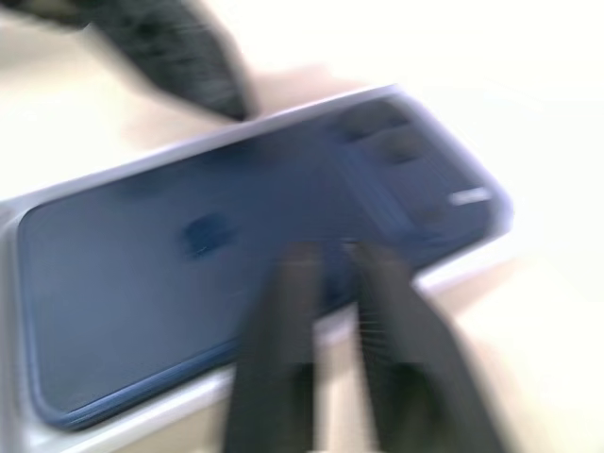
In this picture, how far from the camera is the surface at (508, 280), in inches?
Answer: 5.0 inches
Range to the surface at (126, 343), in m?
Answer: 0.090 meters
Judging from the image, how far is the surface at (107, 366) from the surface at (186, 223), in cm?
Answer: 4.5 centimeters
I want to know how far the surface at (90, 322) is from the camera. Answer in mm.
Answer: 93 millimeters
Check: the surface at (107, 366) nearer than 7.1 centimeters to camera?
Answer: No
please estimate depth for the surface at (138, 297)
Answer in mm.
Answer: 95 millimeters
